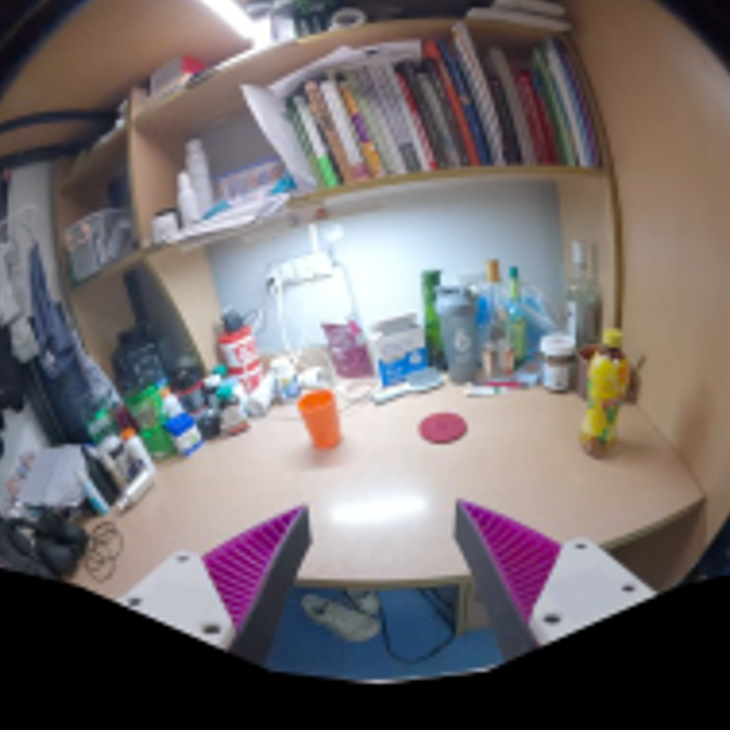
Q: distance between the desk @ (449, 477) and the point at (121, 365)?
(a) 35.0 in
(b) 61.9 in
a
How far from the camera would you say the desk @ (449, 477) is?
(a) 42.1 in
(b) 19.8 in
b
Depth to the orange cup @ (322, 415), please.
(a) 56.7 in
(b) 36.9 in
(c) 24.0 in
(d) 15.6 in
c
What's the difference between how far the point at (527, 264) is and how far the point at (260, 202) is from the camera?
(a) 6.0 in
(b) 3.7 in
(c) 9.6 in
(d) 15.4 in
d
is the point at (365, 538) further away than 8 in from cam
(a) Yes
(b) No
a
The point at (507, 326) is how far from the camera?
(a) 11.1 in
(b) 27.3 in
(c) 17.4 in
(d) 42.9 in
b
Tell me the distance from the camera to the point at (137, 210).
(a) 5.0 in
(b) 44.5 in
(c) 10.4 in
(d) 21.5 in
d
Report the depth value at the point at (411, 345).
(a) 81.1 in
(b) 31.6 in
(c) 50.6 in
(d) 19.7 in
b
